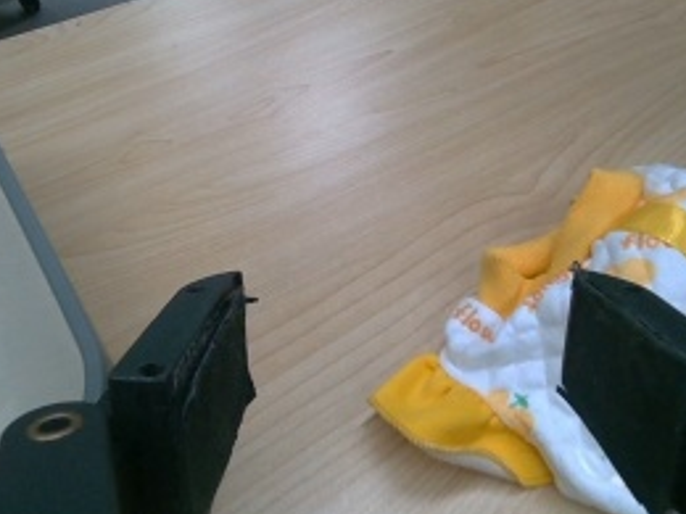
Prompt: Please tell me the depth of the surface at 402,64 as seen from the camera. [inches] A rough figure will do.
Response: 16 in.

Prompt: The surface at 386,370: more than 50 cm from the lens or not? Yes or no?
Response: No.

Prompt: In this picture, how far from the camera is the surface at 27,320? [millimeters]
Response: 259 mm.

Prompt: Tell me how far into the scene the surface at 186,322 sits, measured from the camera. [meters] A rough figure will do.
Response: 0.08 m.

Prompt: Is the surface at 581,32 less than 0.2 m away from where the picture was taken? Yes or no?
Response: No.

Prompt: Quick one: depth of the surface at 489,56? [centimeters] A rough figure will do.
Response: 41 cm.

